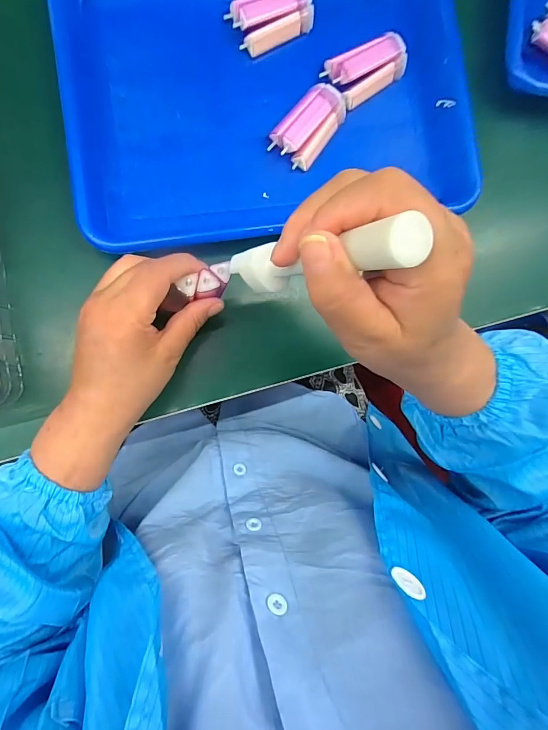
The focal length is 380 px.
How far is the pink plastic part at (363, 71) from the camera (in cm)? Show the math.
Endpoints: (333, 85), (402, 39)
True size ≈ 7.1 cm
Size in the image = √((402 − 333)² + (85 − 39)²) = 83 px
Depth = focal length × true size / size in the image = 380 × 7.1 / 83 = 32.5 cm
